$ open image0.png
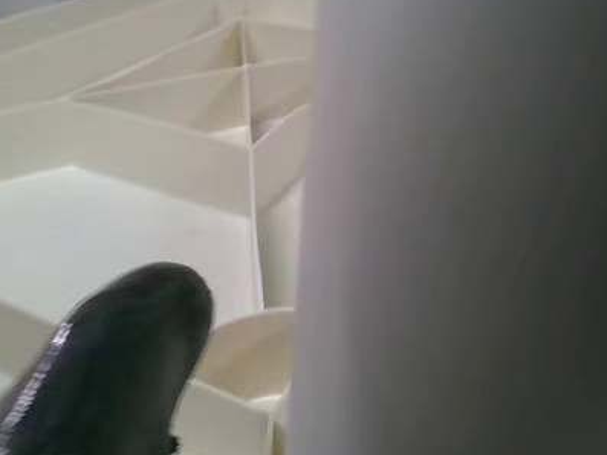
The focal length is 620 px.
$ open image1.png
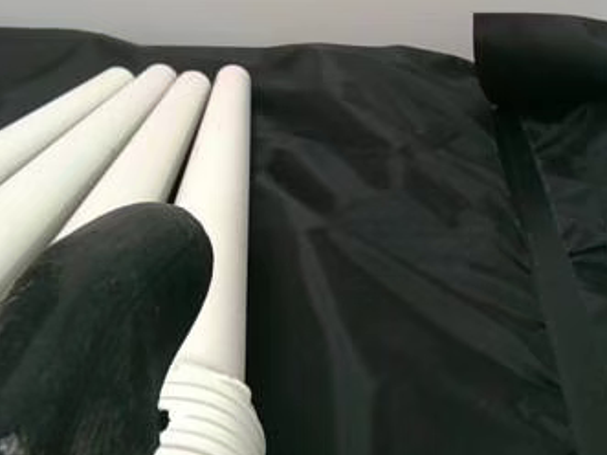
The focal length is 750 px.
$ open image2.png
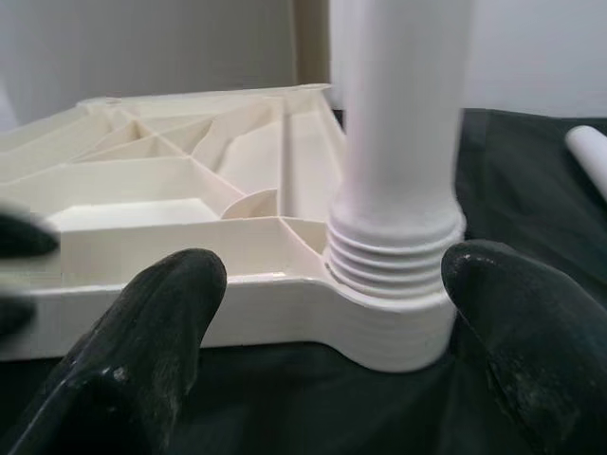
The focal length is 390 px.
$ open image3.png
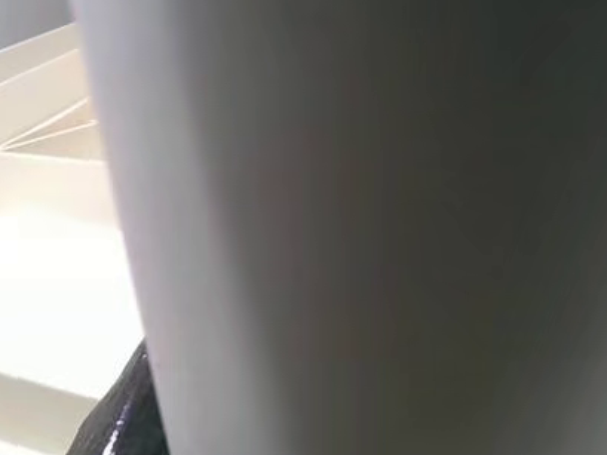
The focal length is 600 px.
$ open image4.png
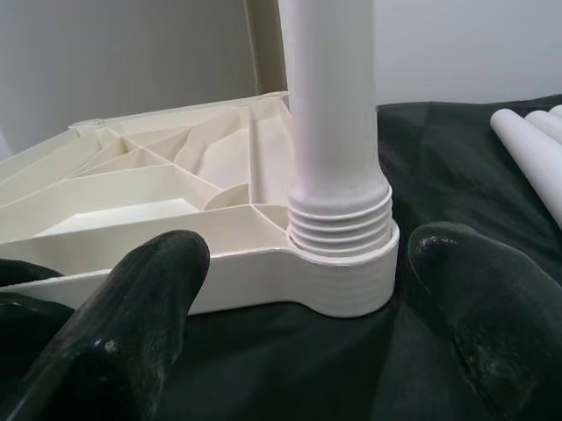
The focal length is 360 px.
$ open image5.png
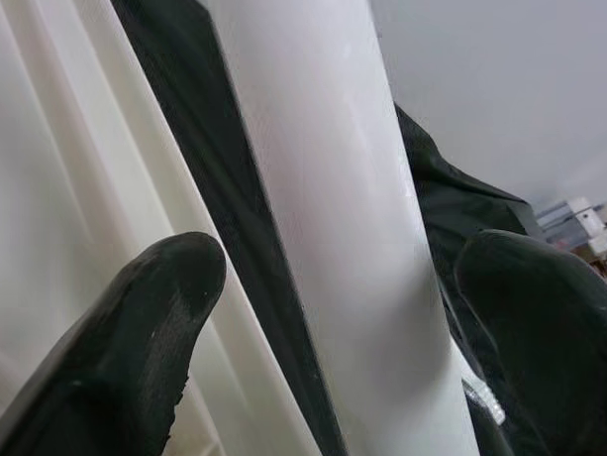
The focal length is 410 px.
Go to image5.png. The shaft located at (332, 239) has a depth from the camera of 3 in.
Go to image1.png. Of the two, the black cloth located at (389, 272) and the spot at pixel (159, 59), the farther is the spot at pixel (159, 59).
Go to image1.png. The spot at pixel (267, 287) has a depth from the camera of 11 in.
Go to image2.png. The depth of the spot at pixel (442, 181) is 5 in.
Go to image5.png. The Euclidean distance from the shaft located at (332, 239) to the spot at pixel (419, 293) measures 1 in.
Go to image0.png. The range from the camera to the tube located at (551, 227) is 2 in.
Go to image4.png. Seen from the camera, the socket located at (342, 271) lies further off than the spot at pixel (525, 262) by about 3 in.
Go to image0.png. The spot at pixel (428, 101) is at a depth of 2 in.
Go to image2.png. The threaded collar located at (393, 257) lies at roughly 5 in from the camera.
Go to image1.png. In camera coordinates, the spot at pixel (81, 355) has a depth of 3 in.
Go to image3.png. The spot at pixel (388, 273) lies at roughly 2 in from the camera.
